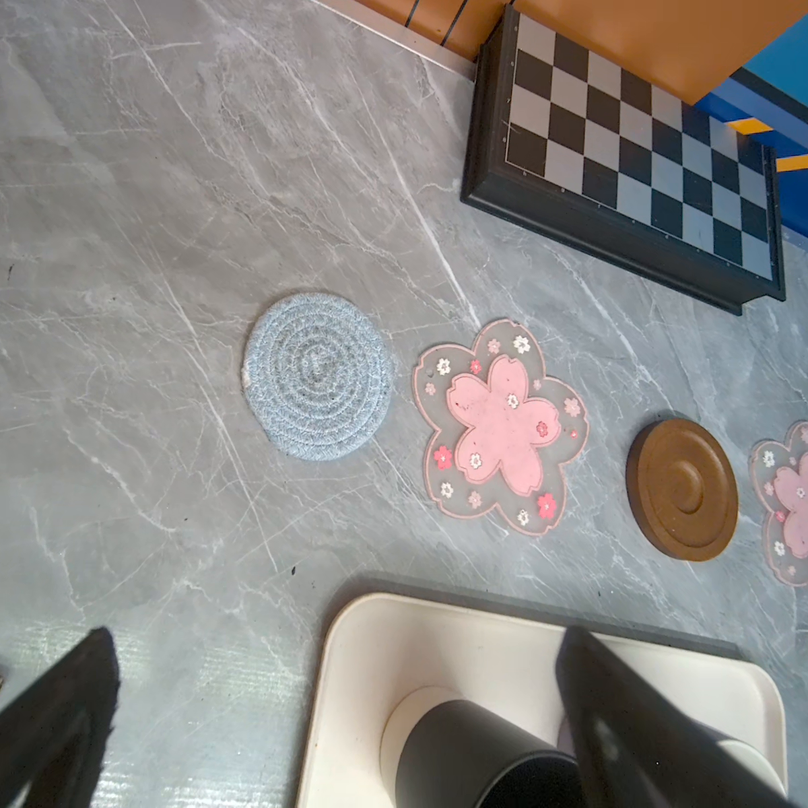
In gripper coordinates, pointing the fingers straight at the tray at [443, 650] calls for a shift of 71 millimetres to the right and 187 millimetres down.
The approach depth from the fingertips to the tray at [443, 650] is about 135 millimetres.
